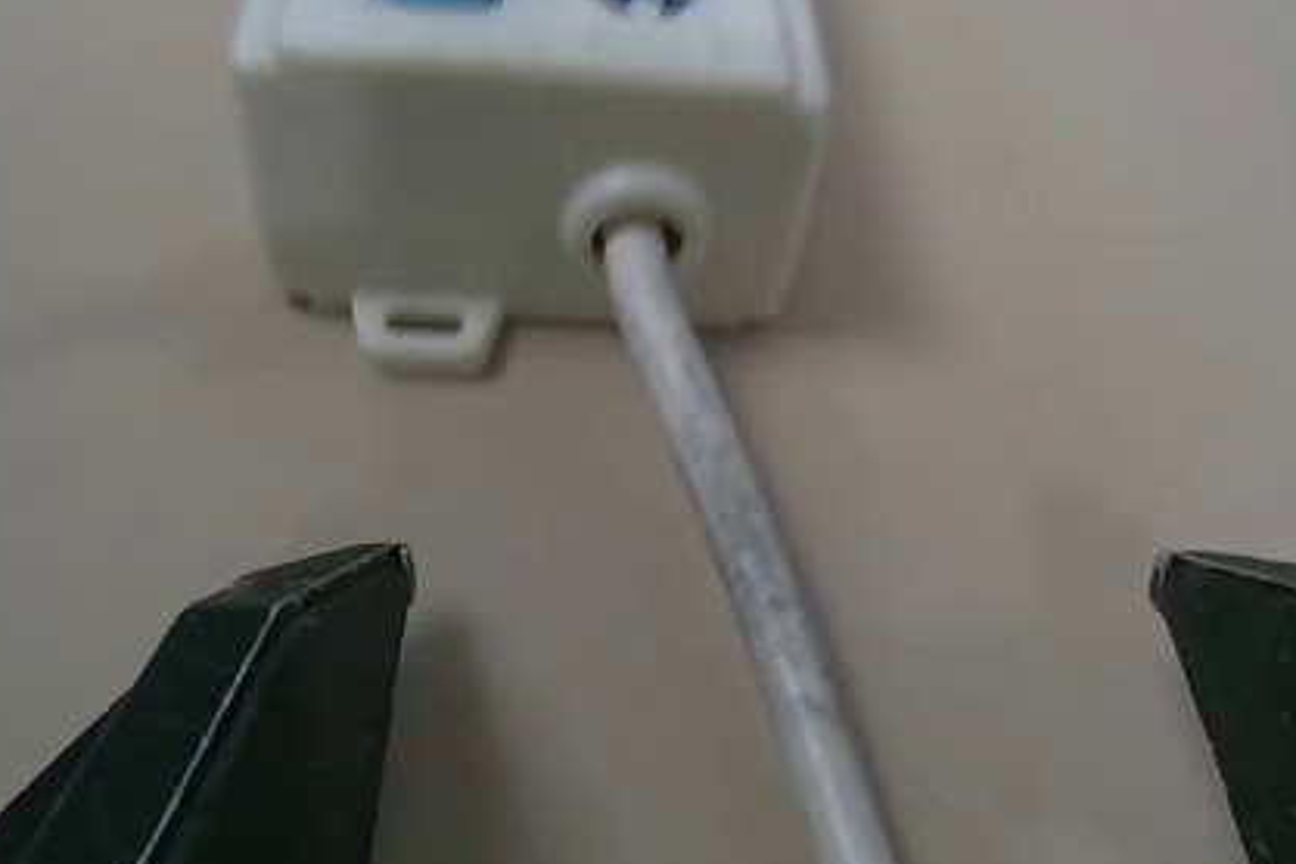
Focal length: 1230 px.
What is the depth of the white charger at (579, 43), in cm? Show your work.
True size ≈ 5.9 cm
Edges: (237, 43), (815, 43)
Size in the image = 815 - 237 = 578 px
Distance = focal length · true size / size in the image = 1230 · 5.9 / 578 = 12.6 cm
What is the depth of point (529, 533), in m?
0.13
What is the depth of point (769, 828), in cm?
11.3
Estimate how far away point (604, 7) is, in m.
0.13
